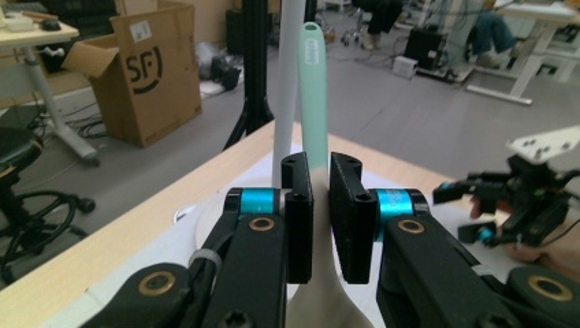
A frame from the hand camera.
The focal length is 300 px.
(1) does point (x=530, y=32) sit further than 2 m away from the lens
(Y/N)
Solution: Y
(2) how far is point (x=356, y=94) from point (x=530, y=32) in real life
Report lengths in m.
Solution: 2.50 m
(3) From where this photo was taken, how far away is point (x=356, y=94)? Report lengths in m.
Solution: 2.54 m
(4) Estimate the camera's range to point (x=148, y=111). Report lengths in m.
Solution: 1.60 m
